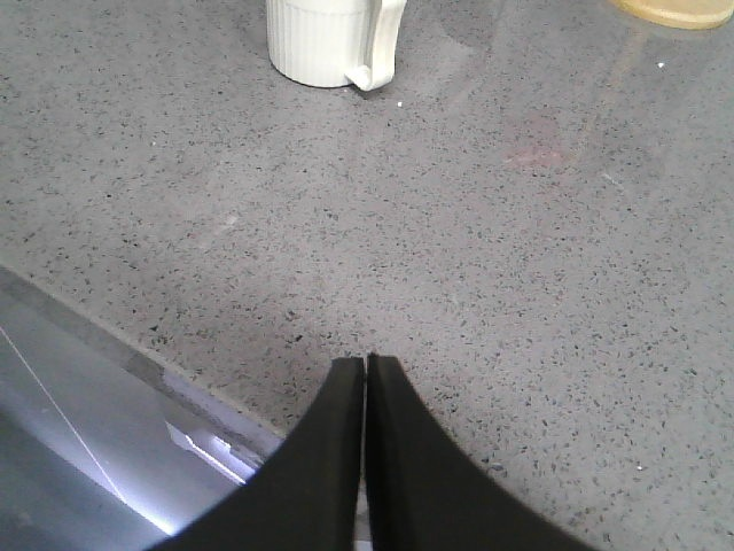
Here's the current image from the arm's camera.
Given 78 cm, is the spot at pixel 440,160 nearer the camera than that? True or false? True.
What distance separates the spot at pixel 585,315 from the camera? Roughly 28.9 cm.
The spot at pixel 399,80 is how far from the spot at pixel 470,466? Roughly 36.7 cm.
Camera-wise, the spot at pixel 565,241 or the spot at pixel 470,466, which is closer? The spot at pixel 470,466.
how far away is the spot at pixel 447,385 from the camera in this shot Roughly 25.5 cm.
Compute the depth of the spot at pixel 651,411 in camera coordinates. Roughly 25.9 cm.
